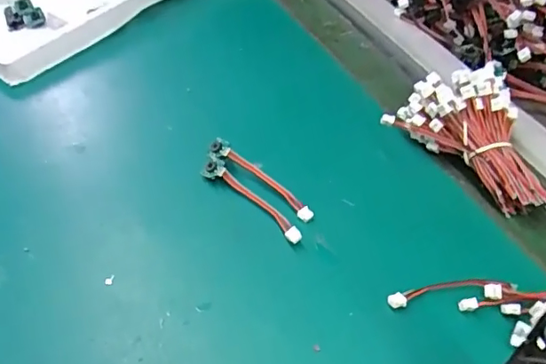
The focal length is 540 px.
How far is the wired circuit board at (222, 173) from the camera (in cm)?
35.3
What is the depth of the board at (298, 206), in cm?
36.2
